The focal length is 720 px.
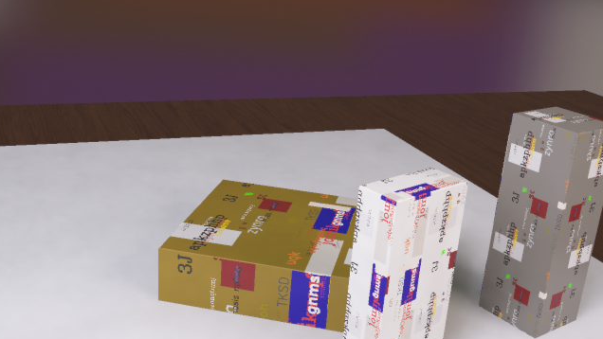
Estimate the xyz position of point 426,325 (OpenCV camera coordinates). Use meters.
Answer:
(0.105, 0.132, 0.607)

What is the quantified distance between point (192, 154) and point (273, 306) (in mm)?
494

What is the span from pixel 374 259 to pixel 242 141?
688mm

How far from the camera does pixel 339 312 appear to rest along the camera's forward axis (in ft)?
2.212

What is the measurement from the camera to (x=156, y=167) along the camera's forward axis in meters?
1.070

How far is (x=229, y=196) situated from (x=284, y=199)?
0.063m

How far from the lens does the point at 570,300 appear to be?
0.712 metres

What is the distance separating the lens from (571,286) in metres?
0.704

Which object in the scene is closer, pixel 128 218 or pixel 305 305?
pixel 305 305

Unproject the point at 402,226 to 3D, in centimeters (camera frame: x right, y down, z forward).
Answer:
(7.6, 4.3, 54.2)

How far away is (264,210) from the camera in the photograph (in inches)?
31.35

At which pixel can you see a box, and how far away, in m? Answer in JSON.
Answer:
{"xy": [547, 217], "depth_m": 0.663}

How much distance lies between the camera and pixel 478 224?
0.951 meters

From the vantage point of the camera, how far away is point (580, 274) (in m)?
0.708

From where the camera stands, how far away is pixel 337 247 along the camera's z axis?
72.1cm

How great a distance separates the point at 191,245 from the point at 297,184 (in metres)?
0.362
